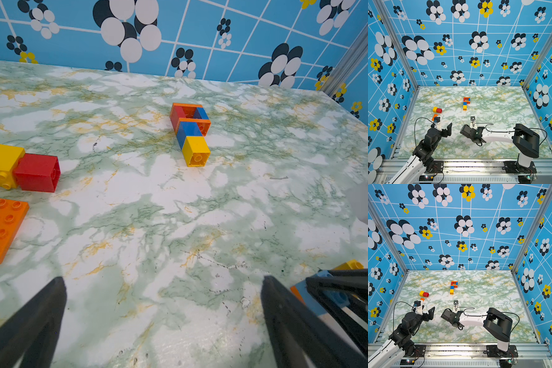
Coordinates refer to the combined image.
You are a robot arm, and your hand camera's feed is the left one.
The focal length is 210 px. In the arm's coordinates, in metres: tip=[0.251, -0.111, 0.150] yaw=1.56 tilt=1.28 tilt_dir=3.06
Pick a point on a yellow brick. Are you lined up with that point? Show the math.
Yellow brick: at (1, 166)
Going straight down, the gripper lands at: (125, 343)
Offset right in the picture ~ -0.169 m
Offset up in the picture ~ 0.149 m
Picture right, in the arm's axes = (cos(yaw), sin(yaw)) = (cos(1.56), sin(1.56)) = (0.011, 1.000)
Picture up, in the arm's axes = (-sin(yaw), cos(yaw)) = (-1.000, 0.011)
Move = offset right * picture right + offset up * picture up = -0.169 * (0.011, 1.000) + 0.149 * (-1.000, 0.011) = (-0.151, -0.167) m
Target = tip + move = (0.251, -0.111) + (-0.151, -0.167) = (0.100, -0.278) m
Length of the move = sqrt((-0.151)**2 + (-0.167)**2) = 0.225 m
Lined up (within 0.02 m)? 0.225 >= 0.02, so no
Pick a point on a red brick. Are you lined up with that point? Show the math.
Red brick: at (38, 171)
Going straight down, the gripper lands at: (125, 343)
Offset right in the picture ~ -0.127 m
Offset up in the picture ~ 0.149 m
Picture right, in the arm's axes = (cos(yaw), sin(yaw)) = (cos(1.56), sin(1.56)) = (0.011, 1.000)
Picture up, in the arm's axes = (-sin(yaw), cos(yaw)) = (-1.000, 0.011)
Move = offset right * picture right + offset up * picture up = -0.127 * (0.011, 1.000) + 0.149 * (-1.000, 0.011) = (-0.150, -0.125) m
Target = tip + move = (0.251, -0.111) + (-0.150, -0.125) = (0.101, -0.236) m
Length of the move = sqrt((-0.150)**2 + (-0.125)**2) = 0.195 m
Lined up (within 0.02 m)? 0.195 >= 0.02, so no
